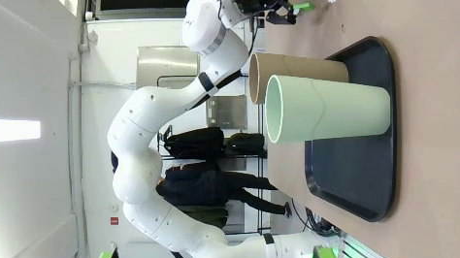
- How wide do my fingers need to spread to hold the mint cup at pixel (308, 109)? [cm] A rough figure will do. Number only.
= 7
- Quick check: how far is the black tray at pixel (348, 171) from the mint cup at pixel (308, 109)? [cm] A rough figure will do. Number only.
= 21
